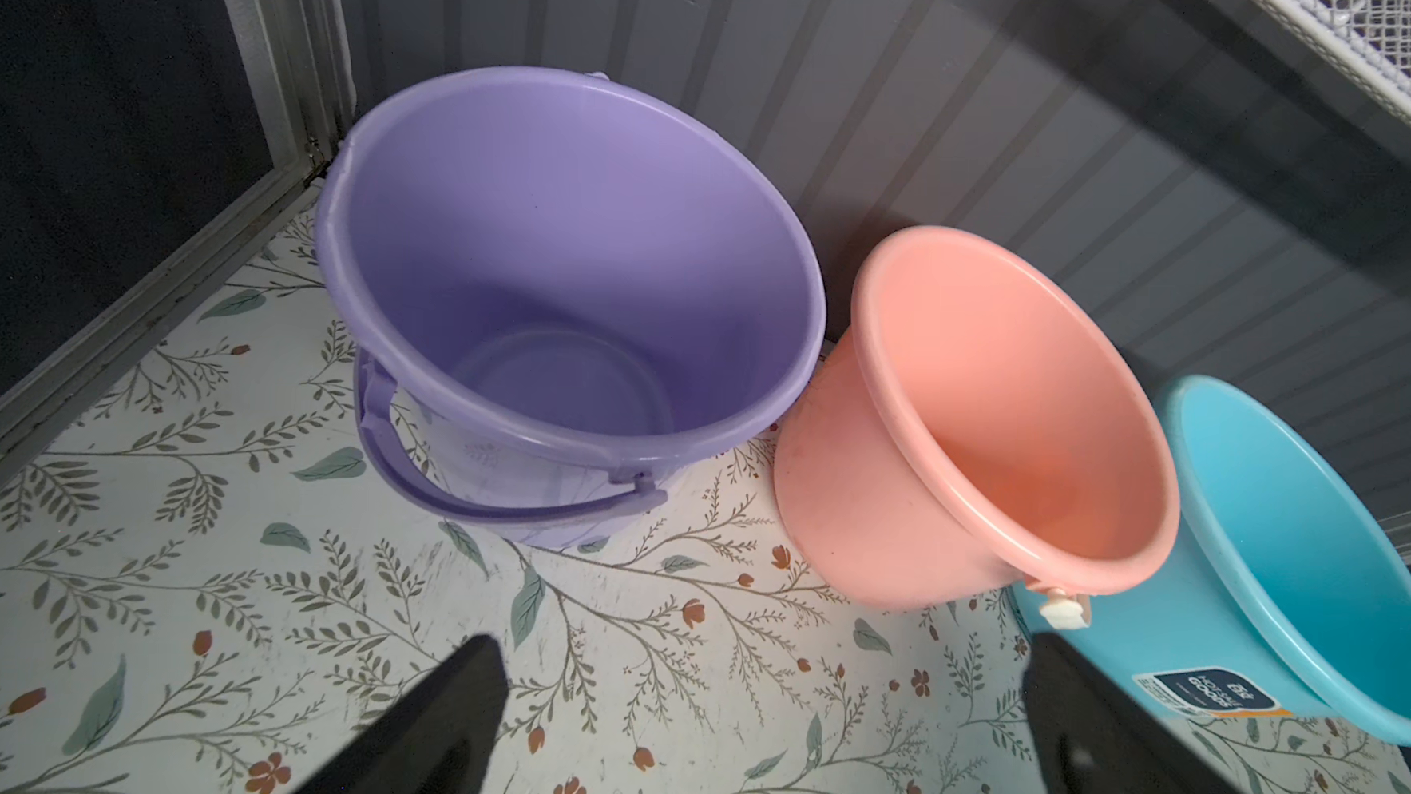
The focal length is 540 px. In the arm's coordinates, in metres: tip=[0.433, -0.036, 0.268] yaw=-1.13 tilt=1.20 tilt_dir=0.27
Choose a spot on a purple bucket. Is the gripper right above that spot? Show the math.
Purple bucket: at (572, 270)
Spot straight below the gripper: (552, 772)
Offset right in the picture ≈ -0.058 m (as if seen from straight overhead; perspective puts the point's pixel right of the landing spot)
Offset up in the picture ≈ 0.248 m
Picture right, in the arm's axes = (cos(yaw), sin(yaw)) = (cos(-1.13), sin(-1.13)) = (0.427, -0.904)
Picture up, in the arm's axes = (-sin(yaw), cos(yaw)) = (0.904, 0.427)
Move = offset right * picture right + offset up * picture up = -0.058 * (0.427, -0.904) + 0.248 * (0.904, 0.427) = (0.199, 0.158) m
Target = tip + move = (0.433, -0.036) + (0.199, 0.158) = (0.632, 0.122) m
Length of the move = sqrt(0.199^2 + 0.158^2) = 0.254 m
Lined up (within 0.02 m)? 0.254 >= 0.02, so no
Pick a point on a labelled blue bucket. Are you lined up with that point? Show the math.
Labelled blue bucket: at (1280, 620)
Spot straight below the gripper: (552, 772)
Offset right in the picture ≈ 0.327 m
Offset up in the picture ≈ 0.058 m
Picture right, in the arm's axes = (cos(yaw), sin(yaw)) = (cos(-1.13), sin(-1.13)) = (0.427, -0.904)
Picture up, in the arm's axes = (-sin(yaw), cos(yaw)) = (0.904, 0.427)
Move = offset right * picture right + offset up * picture up = 0.327 * (0.427, -0.904) + 0.058 * (0.904, 0.427) = (0.192, -0.271) m
Target = tip + move = (0.433, -0.036) + (0.192, -0.271) = (0.625, -0.307) m
Length of the move = sqrt(0.192^2 + (-0.271)^2) = 0.332 m
Lined up (within 0.02 m)? 0.332 >= 0.02, so no
